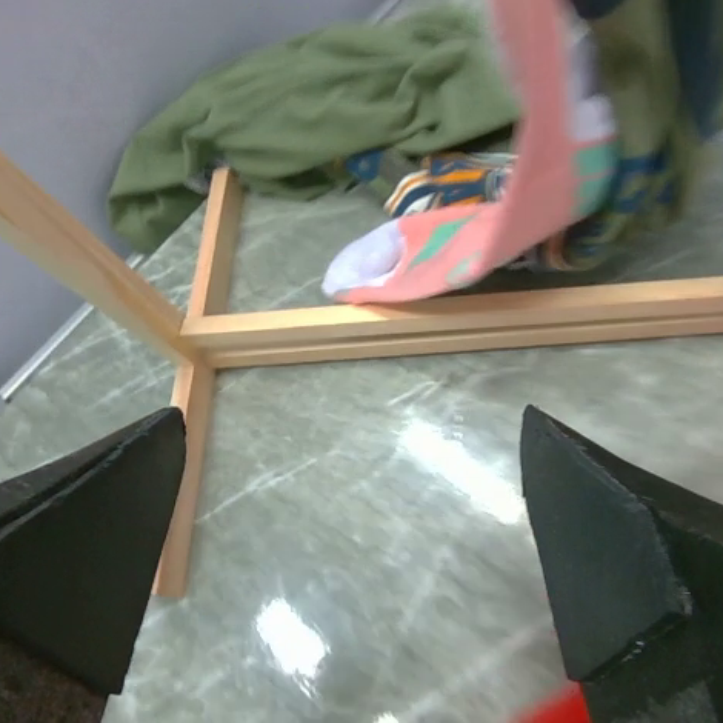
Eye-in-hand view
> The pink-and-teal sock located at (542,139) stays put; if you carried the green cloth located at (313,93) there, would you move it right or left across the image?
right
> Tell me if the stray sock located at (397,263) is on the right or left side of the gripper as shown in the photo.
right
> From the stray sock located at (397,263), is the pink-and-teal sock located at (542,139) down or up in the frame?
up
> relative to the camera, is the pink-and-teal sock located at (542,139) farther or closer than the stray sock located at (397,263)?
closer
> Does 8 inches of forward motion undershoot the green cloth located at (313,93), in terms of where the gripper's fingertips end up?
yep
